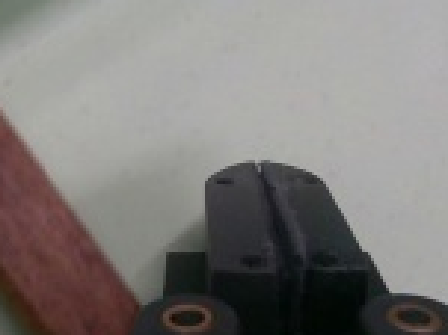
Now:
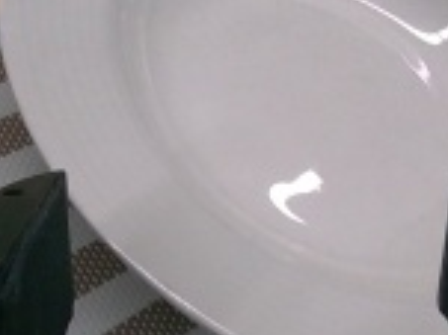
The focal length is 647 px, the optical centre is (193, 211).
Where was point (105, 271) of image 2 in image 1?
out of view
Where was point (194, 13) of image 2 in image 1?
out of view
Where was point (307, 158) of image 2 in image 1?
out of view
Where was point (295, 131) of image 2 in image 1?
out of view
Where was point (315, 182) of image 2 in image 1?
out of view
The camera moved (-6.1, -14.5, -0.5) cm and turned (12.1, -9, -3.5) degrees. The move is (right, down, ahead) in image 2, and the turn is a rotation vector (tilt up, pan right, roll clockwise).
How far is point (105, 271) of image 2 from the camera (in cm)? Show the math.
In image 1: out of view, so can't triangulate
Estimated depth ≈ 17.0 cm
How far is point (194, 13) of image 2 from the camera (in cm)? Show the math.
In image 1: out of view, so can't triangulate
Estimated depth ≈ 21.0 cm
